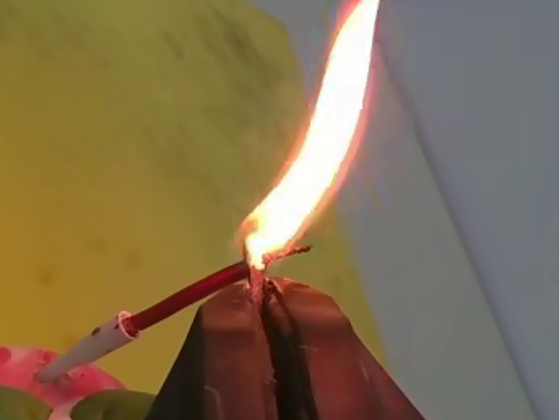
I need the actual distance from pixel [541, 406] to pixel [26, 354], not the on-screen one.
about 0.56 m
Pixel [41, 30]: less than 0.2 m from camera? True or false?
false
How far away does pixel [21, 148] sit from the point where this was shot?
about 0.24 m
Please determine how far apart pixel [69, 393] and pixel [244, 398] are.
about 0.07 m
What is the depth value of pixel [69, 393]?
about 0.12 m
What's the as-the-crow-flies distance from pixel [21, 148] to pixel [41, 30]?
about 0.08 m
